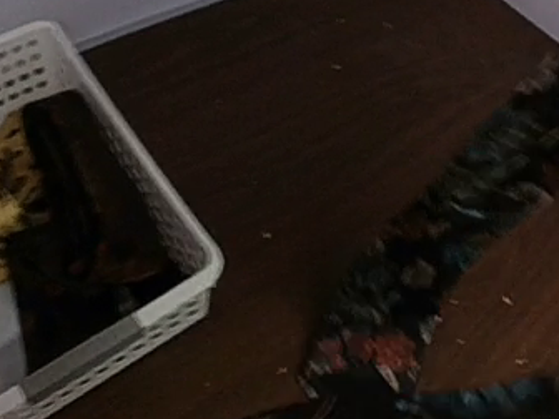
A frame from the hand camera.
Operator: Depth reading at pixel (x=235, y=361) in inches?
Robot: 15.3 in
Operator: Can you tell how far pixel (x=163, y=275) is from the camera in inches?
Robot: 15.4 in
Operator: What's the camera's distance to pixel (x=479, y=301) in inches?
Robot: 17.2 in
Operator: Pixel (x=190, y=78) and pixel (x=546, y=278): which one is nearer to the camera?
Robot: Pixel (x=546, y=278)
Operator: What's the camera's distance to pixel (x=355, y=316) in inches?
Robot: 15.5 in
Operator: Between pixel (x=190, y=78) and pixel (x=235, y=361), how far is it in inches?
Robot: 11.4 in
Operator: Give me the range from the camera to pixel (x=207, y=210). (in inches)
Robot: 18.1 in
